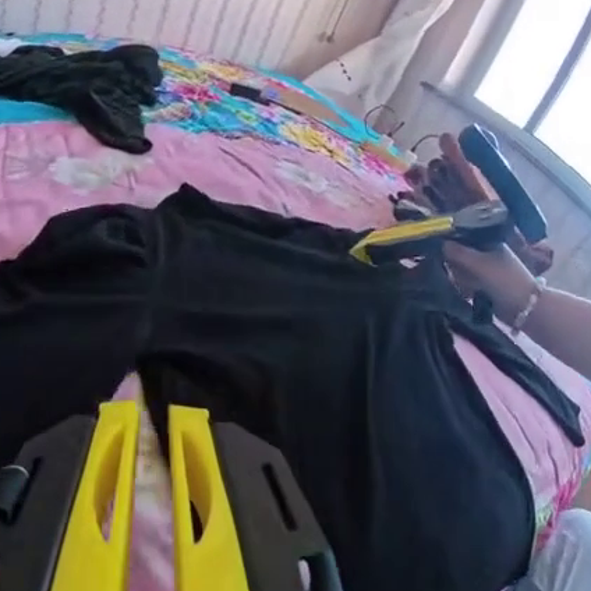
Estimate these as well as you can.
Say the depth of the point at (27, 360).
24.3 centimetres
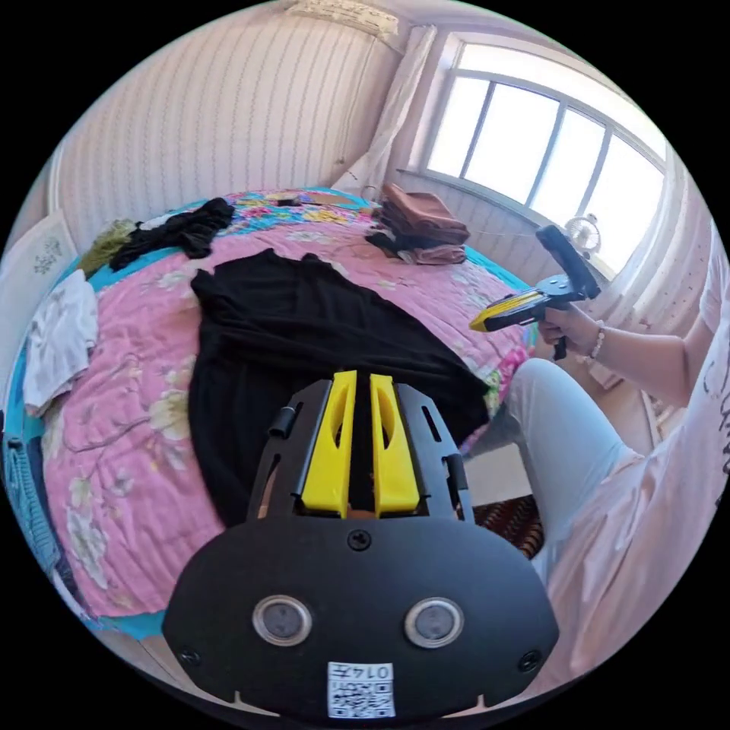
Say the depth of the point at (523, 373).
46.3 centimetres
